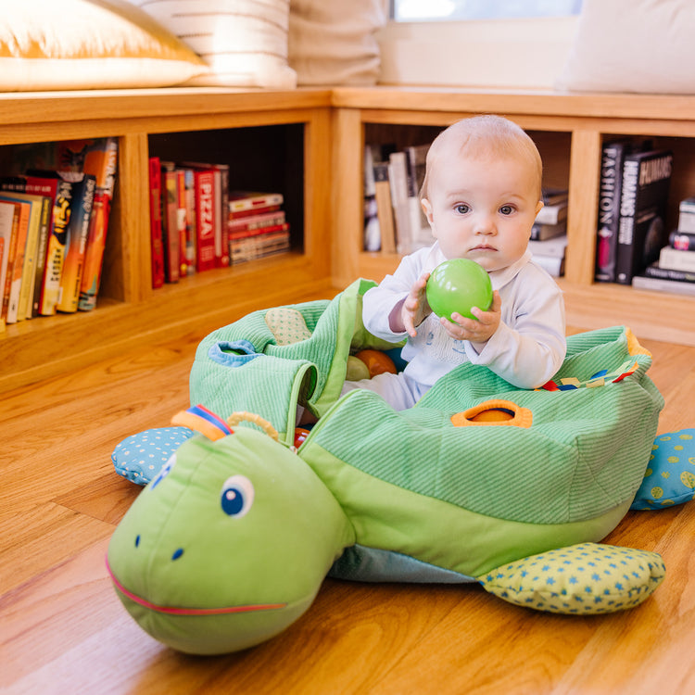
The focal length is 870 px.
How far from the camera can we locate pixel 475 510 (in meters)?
0.88

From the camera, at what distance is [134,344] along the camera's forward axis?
5.55ft

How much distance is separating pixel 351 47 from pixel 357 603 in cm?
171

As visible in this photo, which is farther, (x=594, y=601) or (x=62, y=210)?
(x=62, y=210)

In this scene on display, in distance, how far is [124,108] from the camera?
157 centimetres

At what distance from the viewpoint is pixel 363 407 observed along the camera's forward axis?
0.92 metres

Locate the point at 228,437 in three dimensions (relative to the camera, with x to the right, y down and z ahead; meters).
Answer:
(-0.11, 0.08, 0.80)

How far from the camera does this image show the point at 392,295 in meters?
1.16

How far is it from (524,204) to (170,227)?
0.99m

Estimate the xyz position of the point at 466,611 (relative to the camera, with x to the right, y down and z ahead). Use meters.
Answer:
(0.12, 0.26, 0.87)

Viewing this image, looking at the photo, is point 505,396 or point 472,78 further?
point 472,78

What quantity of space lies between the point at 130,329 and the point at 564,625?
1.10 meters

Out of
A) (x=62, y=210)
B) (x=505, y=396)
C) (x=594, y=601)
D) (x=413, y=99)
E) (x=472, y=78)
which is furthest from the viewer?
(x=472, y=78)

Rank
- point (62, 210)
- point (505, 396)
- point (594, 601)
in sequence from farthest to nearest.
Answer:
point (62, 210)
point (505, 396)
point (594, 601)

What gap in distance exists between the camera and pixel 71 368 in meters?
1.56

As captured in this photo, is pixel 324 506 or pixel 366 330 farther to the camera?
pixel 366 330

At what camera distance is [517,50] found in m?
2.29

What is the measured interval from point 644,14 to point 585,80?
0.18m

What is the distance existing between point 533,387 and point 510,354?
83 mm

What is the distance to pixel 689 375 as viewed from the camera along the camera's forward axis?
1571 mm

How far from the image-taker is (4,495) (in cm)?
110

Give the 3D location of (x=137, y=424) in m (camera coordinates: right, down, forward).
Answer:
(-0.32, 0.12, 1.33)

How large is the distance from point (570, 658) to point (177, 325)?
1.18 metres
